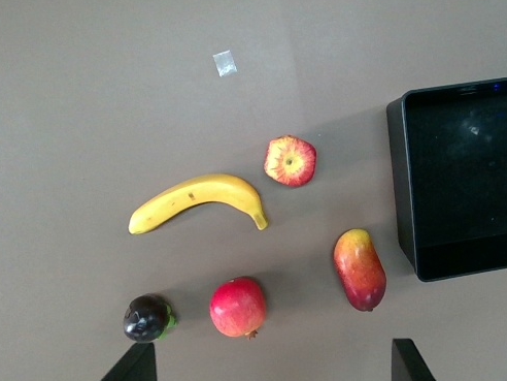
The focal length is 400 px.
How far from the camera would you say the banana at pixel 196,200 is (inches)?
approx. 21.0 inches

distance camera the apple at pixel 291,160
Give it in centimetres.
approx. 50.5 centimetres

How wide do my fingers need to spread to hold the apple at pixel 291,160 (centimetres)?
approx. 6.4 centimetres

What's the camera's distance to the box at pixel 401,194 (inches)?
approx. 21.5 inches

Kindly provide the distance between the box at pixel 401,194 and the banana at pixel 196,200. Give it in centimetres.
approx. 27.7 centimetres

